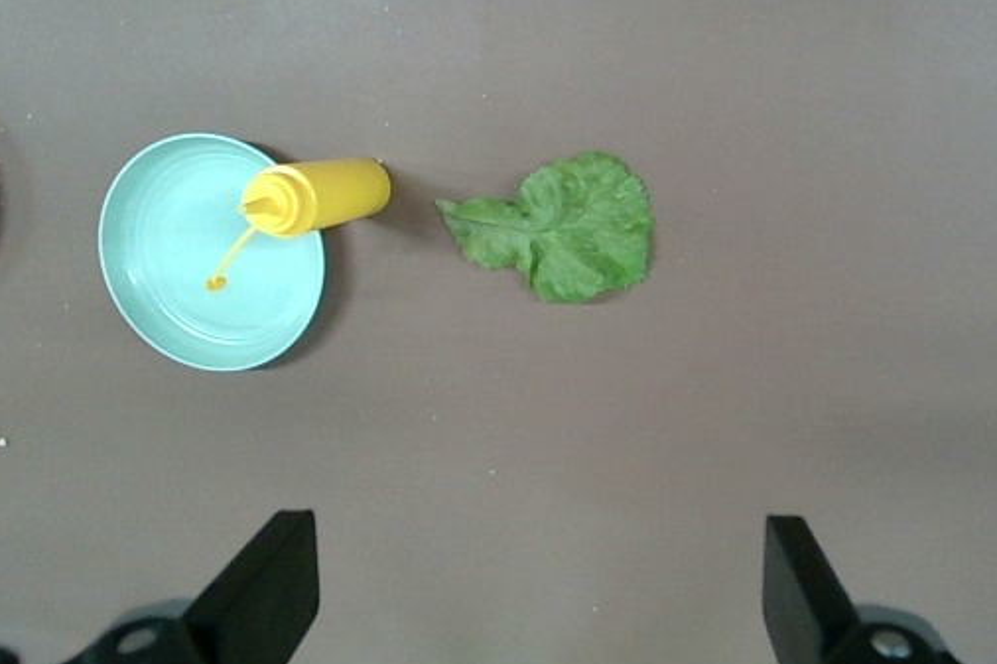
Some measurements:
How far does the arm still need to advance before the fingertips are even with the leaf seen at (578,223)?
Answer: 0.438 m.
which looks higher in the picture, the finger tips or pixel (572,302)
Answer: Pixel (572,302).
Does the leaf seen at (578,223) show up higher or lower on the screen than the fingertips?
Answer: Higher.
